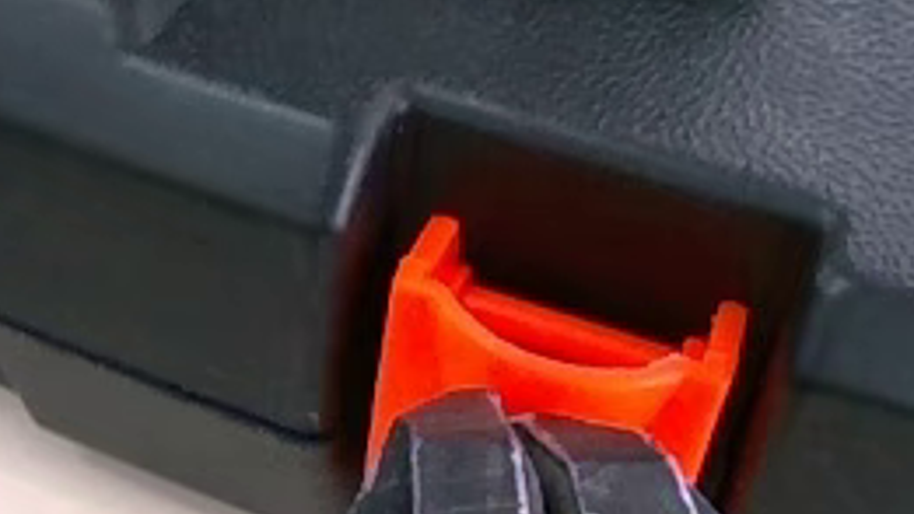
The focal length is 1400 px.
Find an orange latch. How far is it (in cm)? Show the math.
Pixel: (457, 333)
Edges: (383, 339), (725, 396)
Span in pixels = sqrt((725 - 383)^2 + (396 - 339)^2) = 347 px
Physical span: about 2.9 cm
Depth = focal length * physical span / span in pixels = 1400 * 2.9 / 347 = 11.7 cm
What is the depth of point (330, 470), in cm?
14.0
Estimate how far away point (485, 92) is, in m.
0.117
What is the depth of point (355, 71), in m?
0.119
